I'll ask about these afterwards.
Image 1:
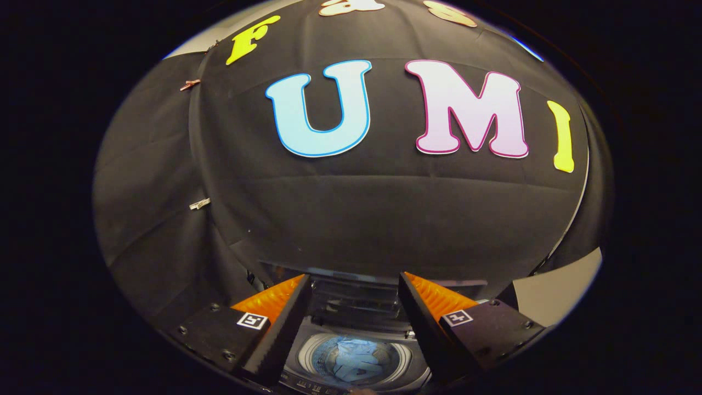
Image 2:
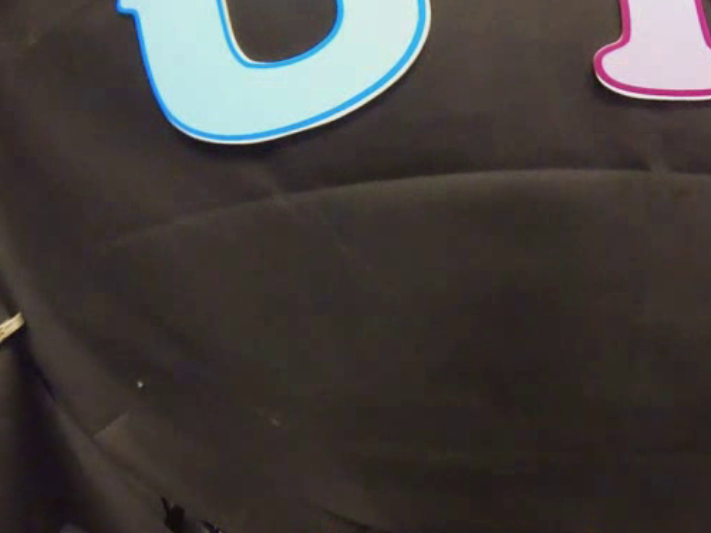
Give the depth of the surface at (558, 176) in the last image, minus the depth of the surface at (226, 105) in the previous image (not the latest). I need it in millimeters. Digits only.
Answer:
-117
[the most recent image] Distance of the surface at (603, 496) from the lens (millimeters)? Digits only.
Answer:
455
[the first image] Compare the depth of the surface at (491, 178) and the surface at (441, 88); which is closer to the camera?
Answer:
surface at (441, 88)
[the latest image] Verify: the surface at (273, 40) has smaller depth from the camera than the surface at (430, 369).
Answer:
yes
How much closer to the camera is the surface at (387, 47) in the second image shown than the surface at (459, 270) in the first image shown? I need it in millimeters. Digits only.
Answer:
217
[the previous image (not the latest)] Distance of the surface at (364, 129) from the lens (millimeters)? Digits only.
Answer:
413
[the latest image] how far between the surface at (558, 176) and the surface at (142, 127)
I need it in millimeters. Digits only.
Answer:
410
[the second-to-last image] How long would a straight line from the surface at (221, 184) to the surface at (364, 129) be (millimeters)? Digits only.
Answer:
645
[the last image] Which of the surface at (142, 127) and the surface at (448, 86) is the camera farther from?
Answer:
surface at (142, 127)
